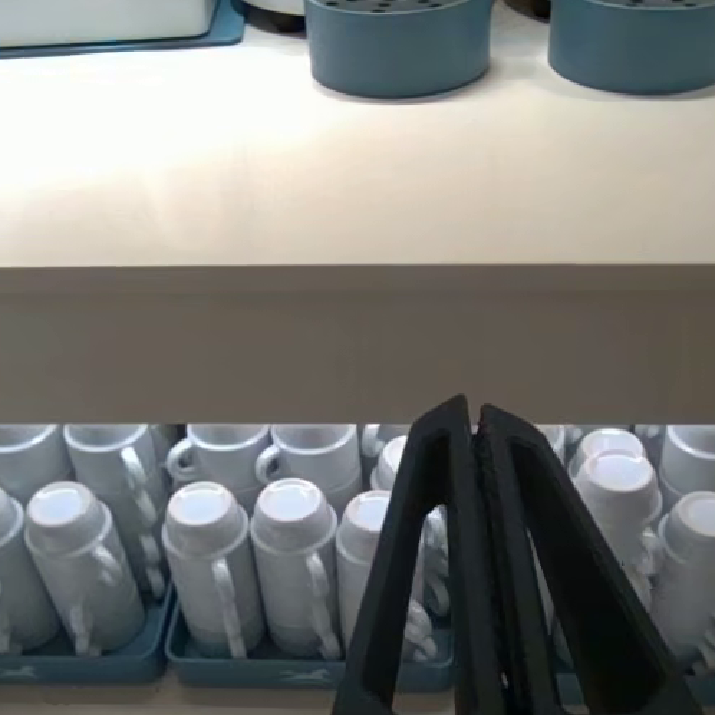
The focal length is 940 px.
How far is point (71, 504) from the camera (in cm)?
79.8
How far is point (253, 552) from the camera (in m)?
0.81
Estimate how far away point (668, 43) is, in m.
0.56
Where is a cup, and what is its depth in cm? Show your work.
Position in the image: (69, 536)
Endpoints: (43, 584), (122, 551)
Size in the image = sqrt((122 - 43)**2 + (584 - 551)**2) = 86 px
True size ~ 7.8 cm
Distance from the camera = focal length * true size / size in the image = 940 * 7.8 / 86 = 85.3 cm
